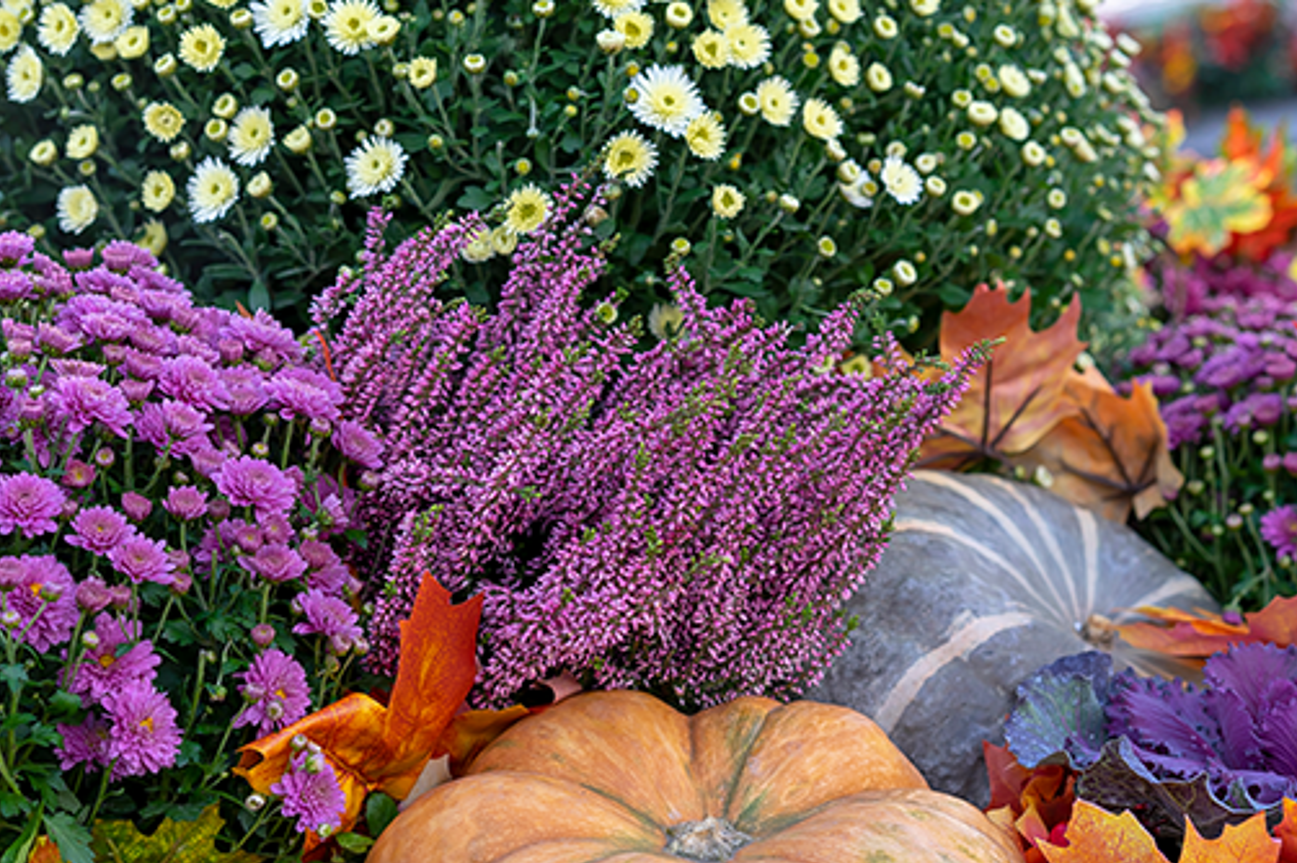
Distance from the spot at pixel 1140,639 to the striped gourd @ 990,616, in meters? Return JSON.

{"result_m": 0.089}

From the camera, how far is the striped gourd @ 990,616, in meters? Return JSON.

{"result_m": 1.104}

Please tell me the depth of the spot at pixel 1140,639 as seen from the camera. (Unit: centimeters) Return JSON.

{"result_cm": 112.4}

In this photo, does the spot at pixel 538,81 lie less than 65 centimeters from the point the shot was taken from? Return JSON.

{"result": false}

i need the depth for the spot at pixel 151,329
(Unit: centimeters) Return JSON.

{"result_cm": 92.9}

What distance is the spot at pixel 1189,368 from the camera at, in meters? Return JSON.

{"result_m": 1.345}

